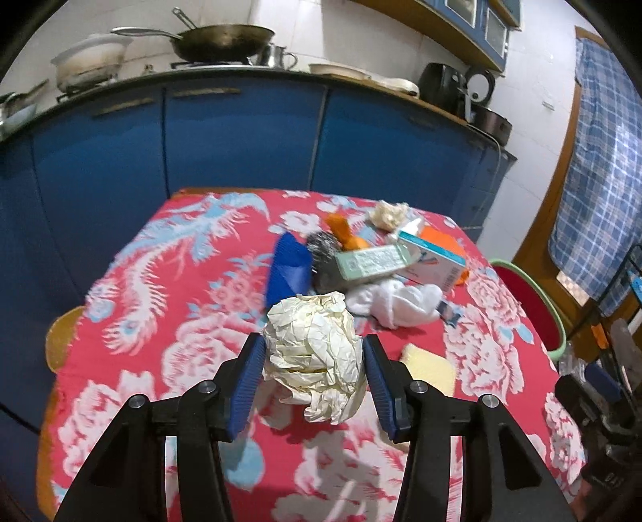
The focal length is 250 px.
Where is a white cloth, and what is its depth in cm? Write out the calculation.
Location: (393, 303)
Edge pixels: (389, 328), (396, 279)
Span in the image = √((396 - 389)² + (328 - 279)²) = 49 px
True span ≈ 4.5 cm
Distance = focal length · true span / span in the image = 250 · 4.5 / 49 = 23.0 cm
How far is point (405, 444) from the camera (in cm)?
14.5
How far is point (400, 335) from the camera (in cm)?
22.2
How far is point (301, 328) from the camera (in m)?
0.107
